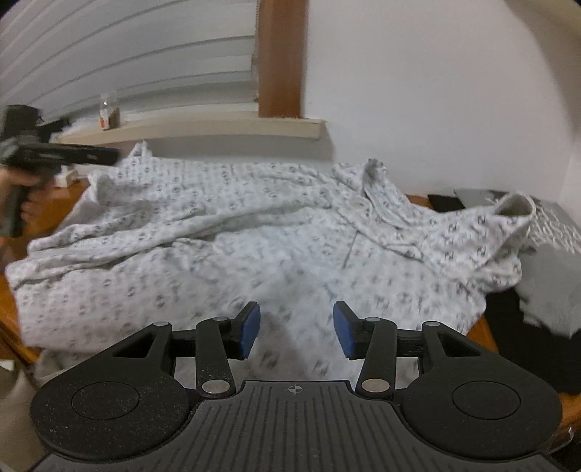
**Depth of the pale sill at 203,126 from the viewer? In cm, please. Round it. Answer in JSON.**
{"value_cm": 42}

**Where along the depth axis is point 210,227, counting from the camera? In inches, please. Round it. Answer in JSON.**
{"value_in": 12}

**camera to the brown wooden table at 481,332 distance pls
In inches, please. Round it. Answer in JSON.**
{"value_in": 8}

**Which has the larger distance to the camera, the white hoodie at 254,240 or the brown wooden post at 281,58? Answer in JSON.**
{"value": "brown wooden post"}

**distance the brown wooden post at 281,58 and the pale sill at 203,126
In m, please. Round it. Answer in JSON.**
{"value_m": 0.18}

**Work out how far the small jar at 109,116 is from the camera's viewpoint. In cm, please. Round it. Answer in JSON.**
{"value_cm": 44}

